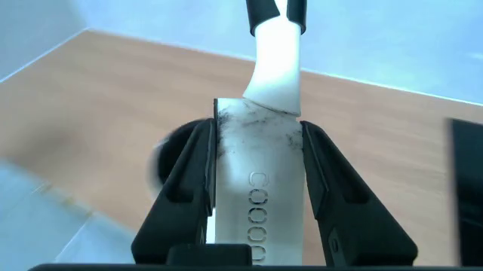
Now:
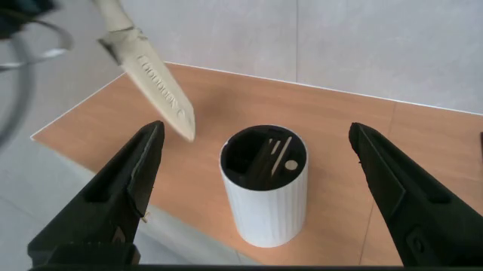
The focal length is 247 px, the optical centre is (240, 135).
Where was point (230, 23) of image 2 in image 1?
out of view
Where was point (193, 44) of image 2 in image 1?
[146, 11]
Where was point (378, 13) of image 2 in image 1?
out of view
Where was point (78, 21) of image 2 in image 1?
out of view
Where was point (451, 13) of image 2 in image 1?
out of view
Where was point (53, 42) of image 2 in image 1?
out of view
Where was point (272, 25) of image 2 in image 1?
out of view
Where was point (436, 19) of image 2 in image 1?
out of view
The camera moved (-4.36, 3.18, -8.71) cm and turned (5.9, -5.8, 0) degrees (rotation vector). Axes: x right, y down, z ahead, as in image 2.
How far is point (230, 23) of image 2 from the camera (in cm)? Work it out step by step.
Match in image 1: out of view, so can't triangulate
Depth by eye ≈ 84.8 cm
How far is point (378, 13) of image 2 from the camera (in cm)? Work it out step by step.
Match in image 1: out of view, so can't triangulate
Depth by eye ≈ 62.0 cm
